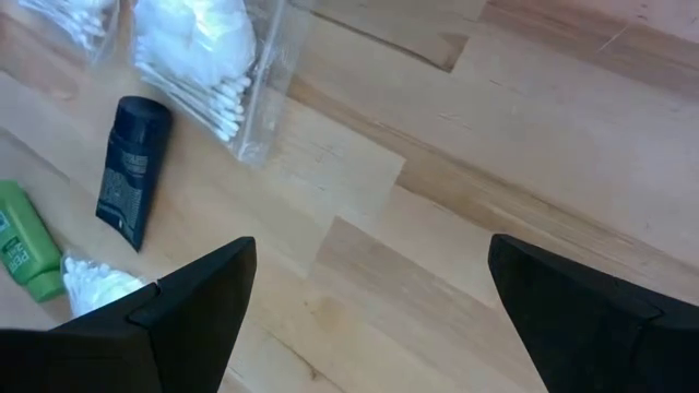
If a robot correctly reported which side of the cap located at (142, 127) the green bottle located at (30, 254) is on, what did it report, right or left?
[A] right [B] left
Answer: B
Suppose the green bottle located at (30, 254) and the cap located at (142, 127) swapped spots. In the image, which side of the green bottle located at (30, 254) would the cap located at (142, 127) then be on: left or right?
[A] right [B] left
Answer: B
